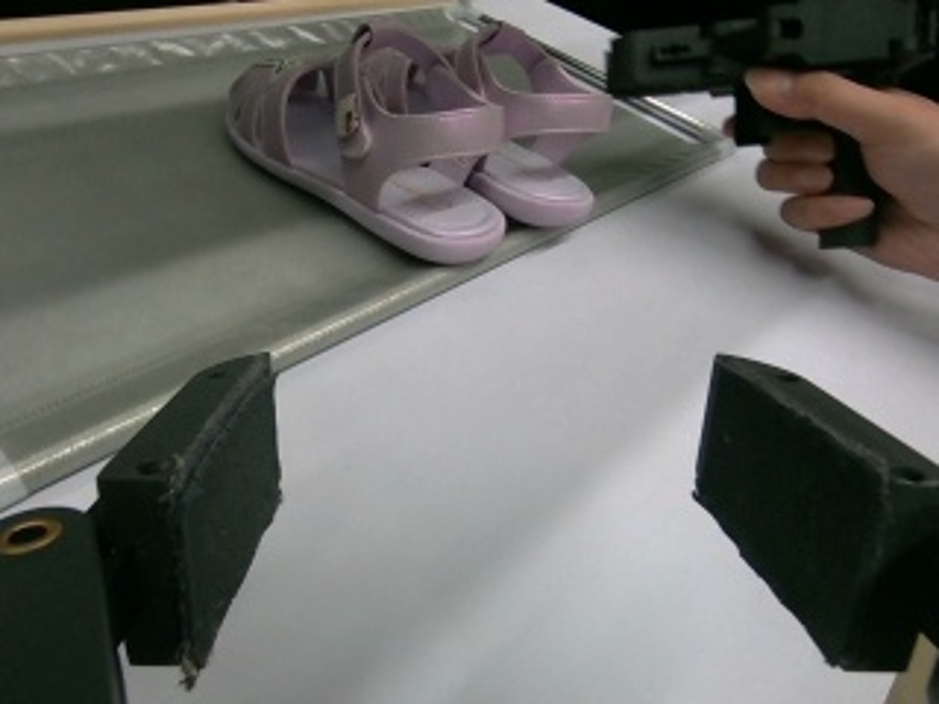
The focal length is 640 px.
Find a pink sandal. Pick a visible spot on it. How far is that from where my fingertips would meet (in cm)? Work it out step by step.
Where the fingertips would meet: at (488, 394), depth ≈ 11.4 cm
Pink sandal: at (315, 127), depth ≈ 30.3 cm
Forward = object depth - fingertip depth = 30.3 - 11.4 = 18.9 cm
Right of the fingertips ≈ -6.6 cm
Down from the fingertips ≈ -11.5 cm
Total distance = √(forward² + right² + down²) = √(18.9² + (-6.6)² + (-11.5)²) = 23.1 cm
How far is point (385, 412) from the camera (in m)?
0.221
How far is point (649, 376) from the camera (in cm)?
25.7
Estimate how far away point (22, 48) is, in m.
0.348
